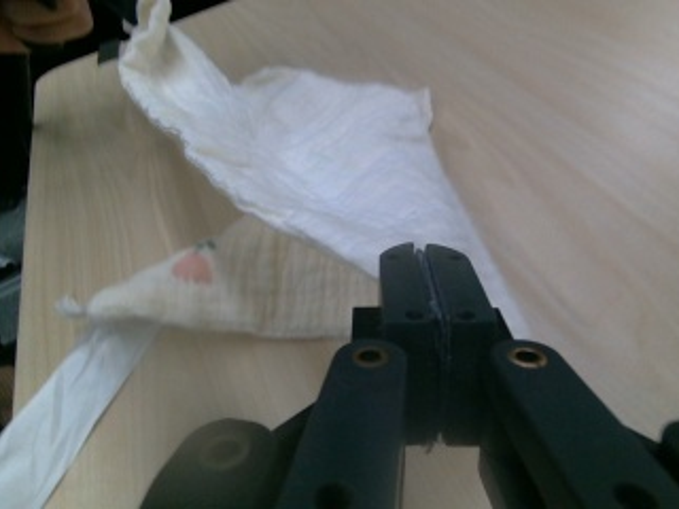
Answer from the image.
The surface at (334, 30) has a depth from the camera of 39.5cm.
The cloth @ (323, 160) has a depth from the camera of 25.7cm.
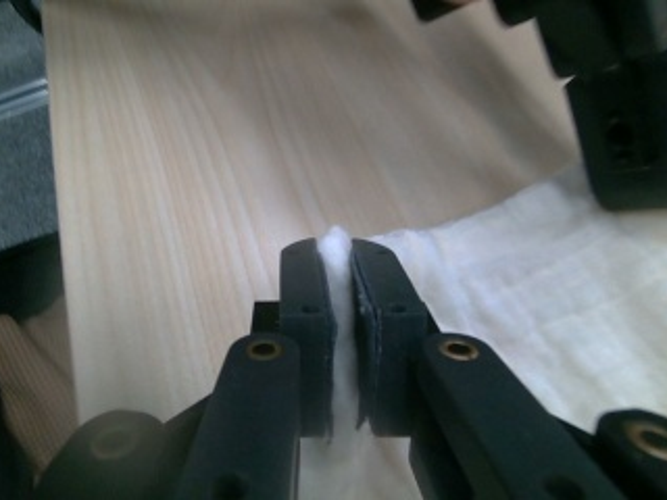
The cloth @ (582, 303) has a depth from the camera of 13.1cm.
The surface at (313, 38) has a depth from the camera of 18.3cm.
